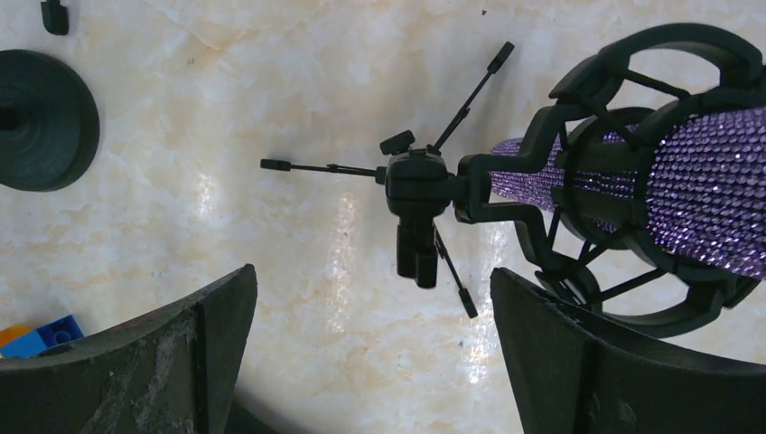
The gripper's remaining advance to be level with the round-based stand at (49, 113) is 17.3 cm.
In the photo, the glittery purple microphone is found to the right of the gripper.
The lateral correction needed for the round-based stand at (49, 113) is to the left.
